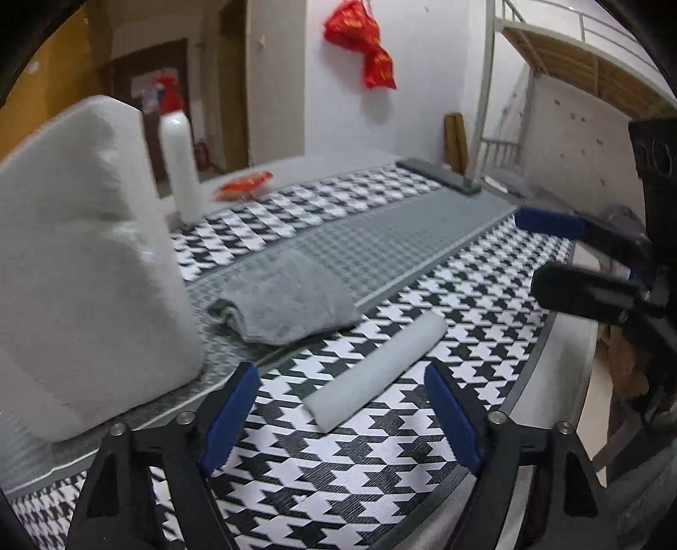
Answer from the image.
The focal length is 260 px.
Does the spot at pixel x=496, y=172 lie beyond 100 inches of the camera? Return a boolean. False
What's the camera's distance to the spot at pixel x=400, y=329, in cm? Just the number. 17.8
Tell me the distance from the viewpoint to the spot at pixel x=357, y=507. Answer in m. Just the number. 0.096
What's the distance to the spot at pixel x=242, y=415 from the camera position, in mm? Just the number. 88
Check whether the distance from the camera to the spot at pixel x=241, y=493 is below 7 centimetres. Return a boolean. False
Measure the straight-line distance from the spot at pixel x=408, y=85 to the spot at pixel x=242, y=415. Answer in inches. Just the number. 76.8
